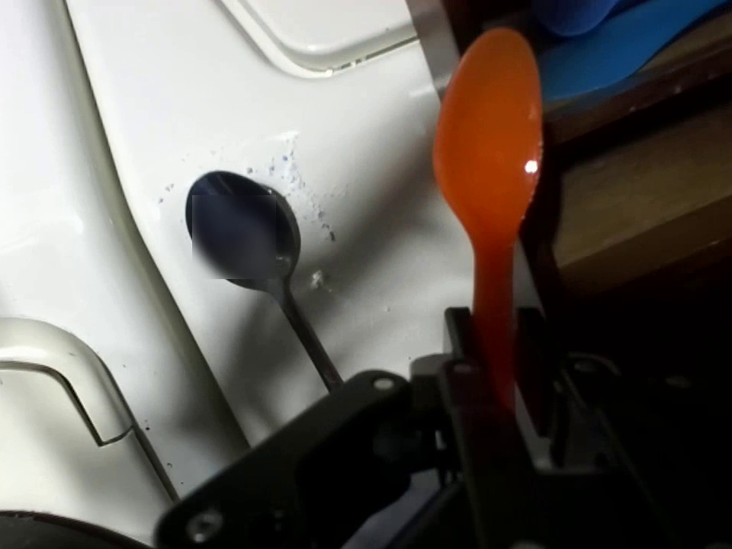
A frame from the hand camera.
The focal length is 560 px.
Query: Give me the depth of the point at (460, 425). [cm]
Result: Approx. 9.9 cm.
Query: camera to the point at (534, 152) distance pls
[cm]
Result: Approx. 15.2 cm.
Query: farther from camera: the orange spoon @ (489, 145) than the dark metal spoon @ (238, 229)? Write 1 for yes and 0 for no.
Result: 0
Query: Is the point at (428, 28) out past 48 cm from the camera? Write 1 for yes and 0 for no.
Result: 0
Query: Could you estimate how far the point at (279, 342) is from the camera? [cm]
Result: Approx. 25.4 cm.
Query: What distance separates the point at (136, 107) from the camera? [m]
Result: Approx. 0.249 m.
